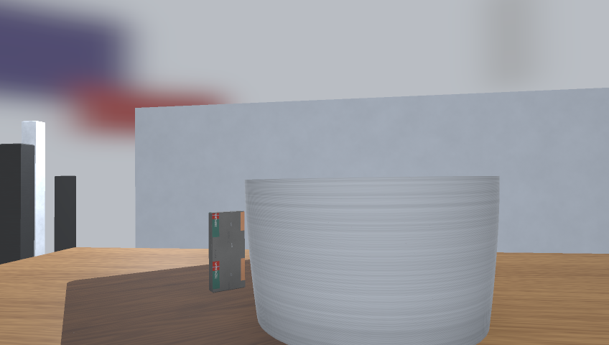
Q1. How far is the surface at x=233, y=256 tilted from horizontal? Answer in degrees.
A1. 90°

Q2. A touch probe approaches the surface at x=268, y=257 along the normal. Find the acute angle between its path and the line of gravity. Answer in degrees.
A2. 85°

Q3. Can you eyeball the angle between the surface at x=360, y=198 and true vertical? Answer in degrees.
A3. 2°

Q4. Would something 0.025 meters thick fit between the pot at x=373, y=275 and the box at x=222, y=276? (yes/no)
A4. Yes

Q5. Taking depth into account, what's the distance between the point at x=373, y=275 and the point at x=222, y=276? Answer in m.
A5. 0.243 meters

